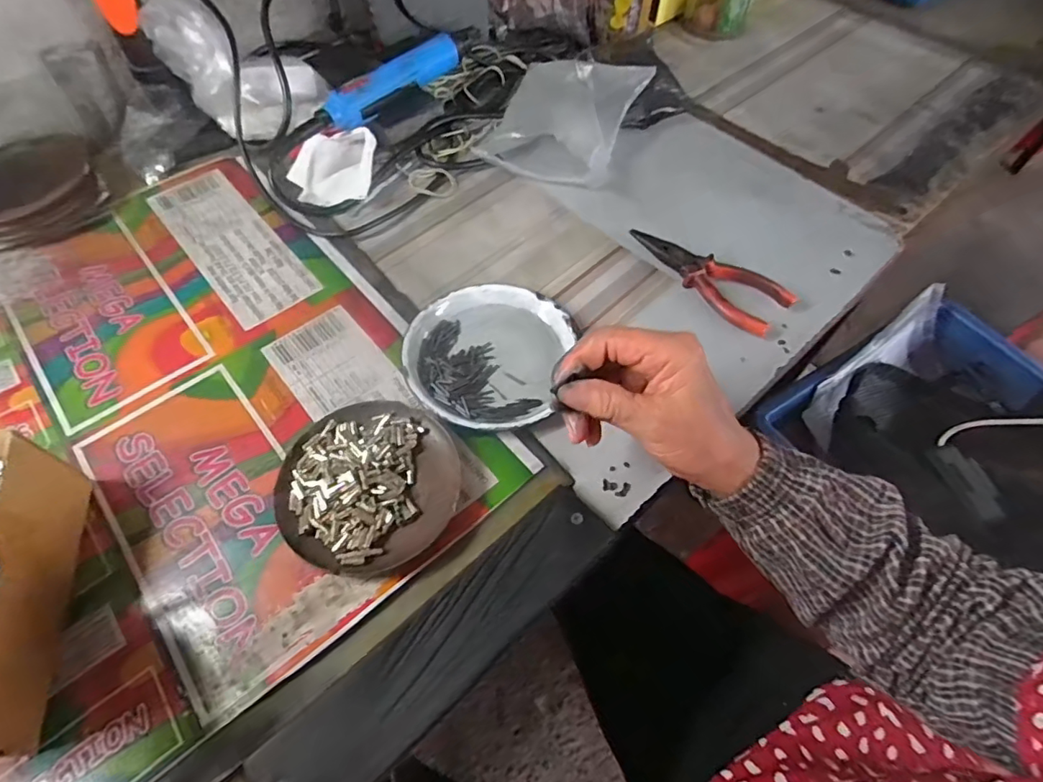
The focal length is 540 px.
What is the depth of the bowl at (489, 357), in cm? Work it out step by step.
Opposite edges: (404, 337), (579, 337)
Physical size parallel to the image plane ≈ 13.4 cm
Apparent size = 579 - 404 = 175 px
Distance from the camera = focal length * physical size / apparent size = 540 * 13.4 / 175 = 41.3 cm
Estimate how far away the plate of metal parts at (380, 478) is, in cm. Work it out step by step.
Opposite edges: (274, 489), (461, 489)
Physical size parallel to the image plane ≈ 12.2 cm
Apparent size = 461 - 274 = 187 px
Distance from the camera = focal length * physical size / apparent size = 540 * 12.2 / 187 = 35.2 cm
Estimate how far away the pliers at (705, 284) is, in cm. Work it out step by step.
Opposite edges: (647, 233), (786, 308)
Physical size parallel to the image plane ≈ 13.7 cm
Apparent size = sqrt((786 - 647)^2 + (308 - 233)^2) = 158 px
Distance from the camera = focal length * physical size / apparent size = 540 * 13.7 / 158 = 46.8 cm
